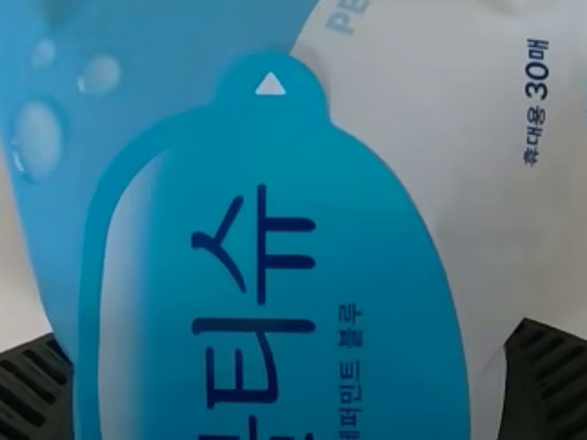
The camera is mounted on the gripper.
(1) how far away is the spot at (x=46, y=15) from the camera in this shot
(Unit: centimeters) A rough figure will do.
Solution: From the lens, the spot at (x=46, y=15) is about 8 centimeters away.
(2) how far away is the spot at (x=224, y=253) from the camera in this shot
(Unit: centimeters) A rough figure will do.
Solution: From the lens, the spot at (x=224, y=253) is about 8 centimeters away.
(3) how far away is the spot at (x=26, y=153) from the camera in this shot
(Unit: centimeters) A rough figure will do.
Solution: From the lens, the spot at (x=26, y=153) is about 8 centimeters away.
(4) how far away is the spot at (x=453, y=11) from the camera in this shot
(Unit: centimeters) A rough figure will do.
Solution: From the lens, the spot at (x=453, y=11) is about 8 centimeters away.
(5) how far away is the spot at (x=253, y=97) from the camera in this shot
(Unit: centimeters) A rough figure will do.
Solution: From the lens, the spot at (x=253, y=97) is about 8 centimeters away.
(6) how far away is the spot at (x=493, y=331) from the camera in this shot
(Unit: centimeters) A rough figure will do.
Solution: From the lens, the spot at (x=493, y=331) is about 8 centimeters away.
